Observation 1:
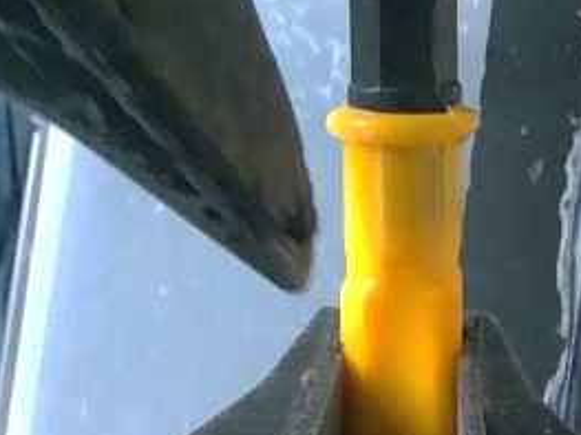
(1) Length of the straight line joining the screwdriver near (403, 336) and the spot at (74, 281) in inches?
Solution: ~20.7 inches.
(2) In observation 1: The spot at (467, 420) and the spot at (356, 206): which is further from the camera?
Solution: The spot at (356, 206).
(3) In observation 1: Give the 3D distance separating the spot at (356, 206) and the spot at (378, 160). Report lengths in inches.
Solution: ~0.3 inches.
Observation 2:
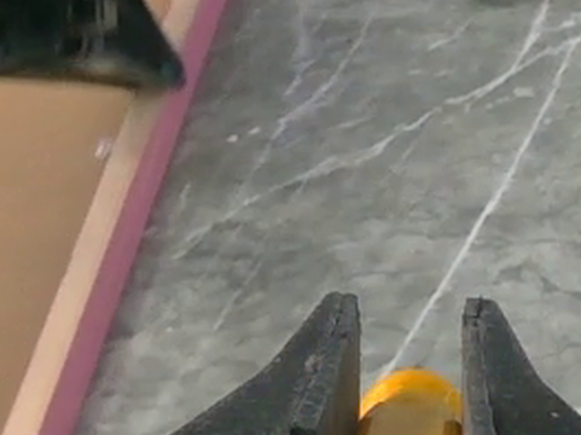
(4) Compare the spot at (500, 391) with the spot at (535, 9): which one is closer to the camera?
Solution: The spot at (500, 391).
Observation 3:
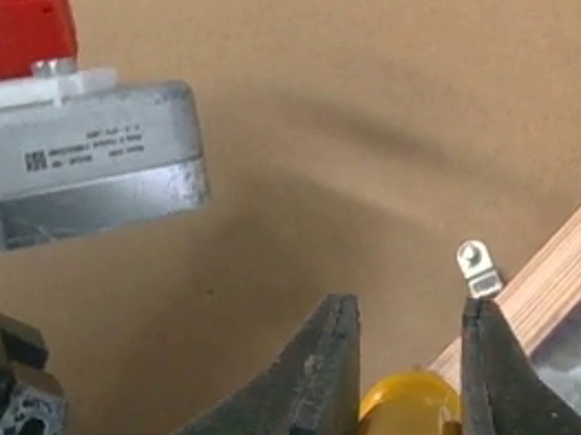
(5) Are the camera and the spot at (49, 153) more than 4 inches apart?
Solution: Yes.
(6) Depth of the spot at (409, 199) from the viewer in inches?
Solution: ~9.9 inches.
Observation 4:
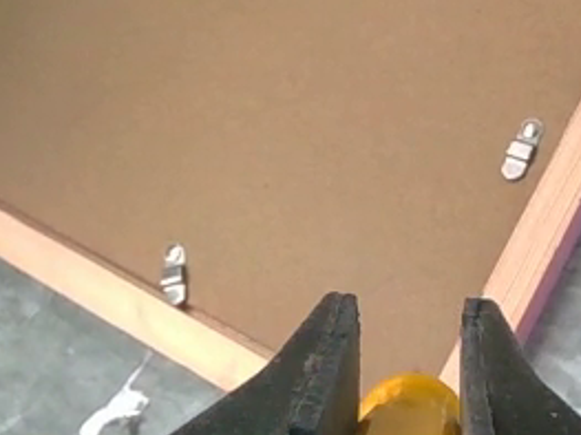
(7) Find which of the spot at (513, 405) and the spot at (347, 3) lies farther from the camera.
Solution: The spot at (347, 3).
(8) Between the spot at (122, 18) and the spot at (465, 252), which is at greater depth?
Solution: The spot at (122, 18).
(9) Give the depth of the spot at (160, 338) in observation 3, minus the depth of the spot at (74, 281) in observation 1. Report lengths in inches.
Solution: -14.1 inches.
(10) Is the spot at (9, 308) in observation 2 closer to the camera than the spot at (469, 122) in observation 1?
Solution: No.
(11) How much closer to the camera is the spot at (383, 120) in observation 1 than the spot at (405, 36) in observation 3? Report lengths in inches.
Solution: 5.7 inches.
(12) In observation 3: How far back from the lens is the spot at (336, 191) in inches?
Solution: ~10.2 inches.
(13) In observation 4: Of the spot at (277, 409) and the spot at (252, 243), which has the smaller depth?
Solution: The spot at (277, 409).
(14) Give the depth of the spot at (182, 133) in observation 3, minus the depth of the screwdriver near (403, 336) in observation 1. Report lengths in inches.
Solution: 2.4 inches.
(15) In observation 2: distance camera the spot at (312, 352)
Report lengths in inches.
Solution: ~4.7 inches.
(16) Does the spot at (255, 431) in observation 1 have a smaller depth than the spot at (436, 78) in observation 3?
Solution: Yes.
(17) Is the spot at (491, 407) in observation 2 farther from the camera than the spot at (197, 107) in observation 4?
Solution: No.
